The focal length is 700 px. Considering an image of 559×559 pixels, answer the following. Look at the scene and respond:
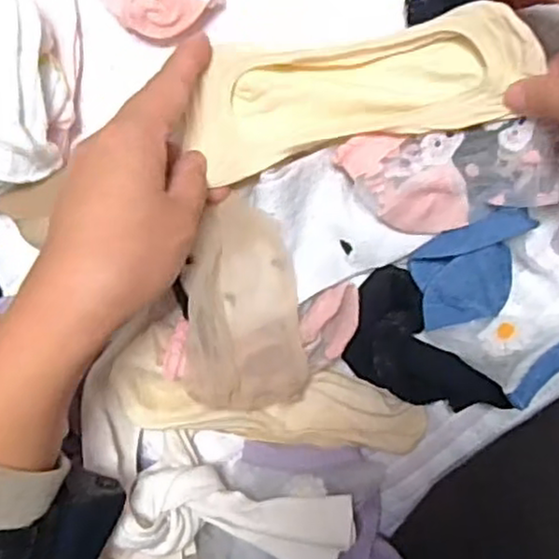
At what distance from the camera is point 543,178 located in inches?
13.16

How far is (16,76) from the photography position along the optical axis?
1.167 feet

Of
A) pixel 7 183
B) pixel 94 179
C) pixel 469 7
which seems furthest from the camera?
pixel 7 183

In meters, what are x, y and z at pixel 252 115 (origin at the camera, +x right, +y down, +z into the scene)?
(-0.014, -0.085, 0.363)

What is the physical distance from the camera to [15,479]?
10.83 inches

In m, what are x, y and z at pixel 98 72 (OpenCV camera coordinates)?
(-0.104, -0.119, 0.408)

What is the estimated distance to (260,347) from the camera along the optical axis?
36.4 cm

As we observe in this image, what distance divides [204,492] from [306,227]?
0.496ft

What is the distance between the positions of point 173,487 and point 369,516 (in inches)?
4.63

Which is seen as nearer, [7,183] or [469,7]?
[469,7]

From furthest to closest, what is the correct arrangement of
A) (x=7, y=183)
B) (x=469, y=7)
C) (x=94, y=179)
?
(x=7, y=183), (x=469, y=7), (x=94, y=179)

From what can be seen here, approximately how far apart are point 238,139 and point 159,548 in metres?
0.21

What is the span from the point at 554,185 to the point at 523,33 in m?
0.07

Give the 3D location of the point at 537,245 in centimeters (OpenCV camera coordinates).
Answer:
(14.0, -1.8, 37.5)

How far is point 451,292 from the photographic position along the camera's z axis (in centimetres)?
36.8

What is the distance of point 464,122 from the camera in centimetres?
34.5

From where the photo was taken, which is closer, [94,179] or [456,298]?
[94,179]

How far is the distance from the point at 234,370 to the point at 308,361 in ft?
0.13

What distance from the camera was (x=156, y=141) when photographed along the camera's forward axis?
311 mm

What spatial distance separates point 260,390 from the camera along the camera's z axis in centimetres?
37.2

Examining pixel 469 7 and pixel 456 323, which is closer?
pixel 469 7

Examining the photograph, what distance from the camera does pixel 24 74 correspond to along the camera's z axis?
35.4 cm

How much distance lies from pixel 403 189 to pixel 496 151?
0.05m
